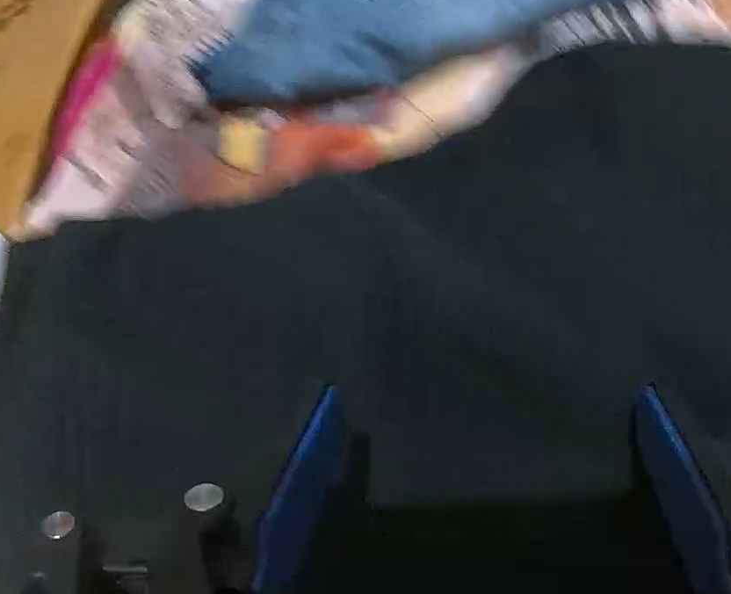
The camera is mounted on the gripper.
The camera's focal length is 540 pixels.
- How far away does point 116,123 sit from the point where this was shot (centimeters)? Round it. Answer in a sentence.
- The range from the camera to point 116,123 is 25 centimeters.
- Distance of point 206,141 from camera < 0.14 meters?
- No.
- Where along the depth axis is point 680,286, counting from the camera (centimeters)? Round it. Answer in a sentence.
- Point 680,286 lies at roughly 12 centimeters from the camera.
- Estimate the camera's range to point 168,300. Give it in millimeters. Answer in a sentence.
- The camera sees point 168,300 at a depth of 176 millimeters.
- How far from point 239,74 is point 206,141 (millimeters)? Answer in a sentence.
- The Euclidean distance from point 206,141 to point 239,74 measures 41 millimeters.
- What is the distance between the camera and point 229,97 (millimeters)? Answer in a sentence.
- The estimated depth of point 229,97 from the camera is 262 millimeters.
